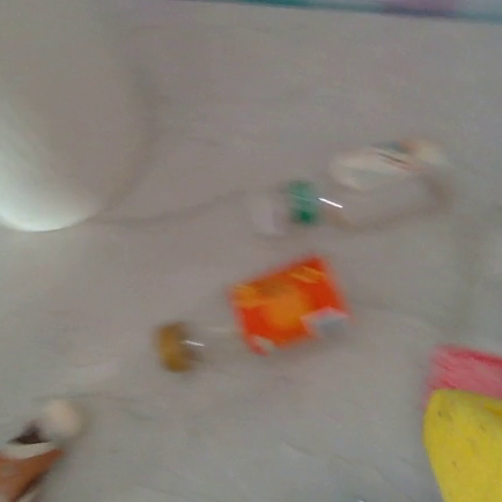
Quick one: fingertip distance to the orange-labelled bottle at [286, 304]?
[A] 13.8 centimeters
[B] 25.0 centimeters
[C] 45.3 centimeters
[D] 7.6 centimeters
=> B
